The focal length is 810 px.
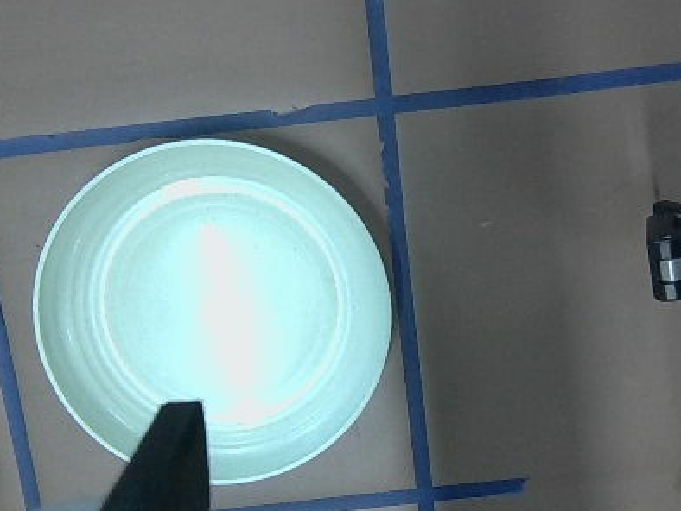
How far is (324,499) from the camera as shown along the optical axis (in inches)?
19.73

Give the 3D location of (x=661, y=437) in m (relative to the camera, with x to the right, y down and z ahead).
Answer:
(0.194, 0.111, 0.483)

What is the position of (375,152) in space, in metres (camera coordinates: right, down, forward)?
(0.020, -0.058, 0.456)

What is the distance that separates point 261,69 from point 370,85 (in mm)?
61

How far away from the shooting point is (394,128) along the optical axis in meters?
0.453

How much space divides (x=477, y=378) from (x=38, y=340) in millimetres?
252

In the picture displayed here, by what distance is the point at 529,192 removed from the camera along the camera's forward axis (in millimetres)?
456

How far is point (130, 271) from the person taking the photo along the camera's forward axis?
1.538 ft

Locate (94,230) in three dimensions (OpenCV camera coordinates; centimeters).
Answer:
(-13.6, -1.4, 45.8)

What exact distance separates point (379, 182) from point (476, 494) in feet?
0.661

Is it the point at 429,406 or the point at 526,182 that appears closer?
the point at 526,182

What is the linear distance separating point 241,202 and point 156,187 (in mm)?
47

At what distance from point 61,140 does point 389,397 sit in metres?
0.240

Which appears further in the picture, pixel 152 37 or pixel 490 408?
pixel 490 408

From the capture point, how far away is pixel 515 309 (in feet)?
1.545

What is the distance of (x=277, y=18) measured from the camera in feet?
1.455

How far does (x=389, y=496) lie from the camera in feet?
1.637

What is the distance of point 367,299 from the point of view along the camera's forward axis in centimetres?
45.8

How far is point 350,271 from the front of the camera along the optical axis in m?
0.458

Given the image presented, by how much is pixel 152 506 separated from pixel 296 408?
36.8 cm

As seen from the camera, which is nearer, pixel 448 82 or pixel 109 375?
pixel 448 82
